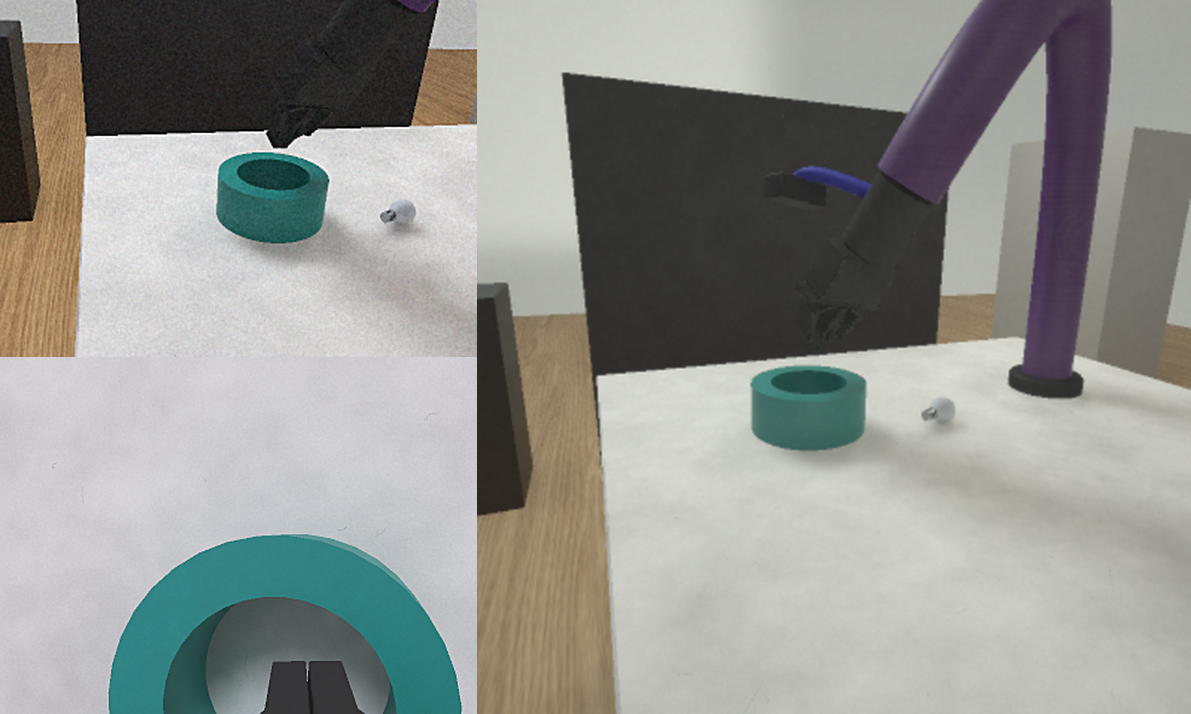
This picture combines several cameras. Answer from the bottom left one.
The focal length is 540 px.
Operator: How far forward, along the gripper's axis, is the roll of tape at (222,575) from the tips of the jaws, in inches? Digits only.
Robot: 1.7
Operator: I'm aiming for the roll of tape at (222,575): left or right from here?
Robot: left
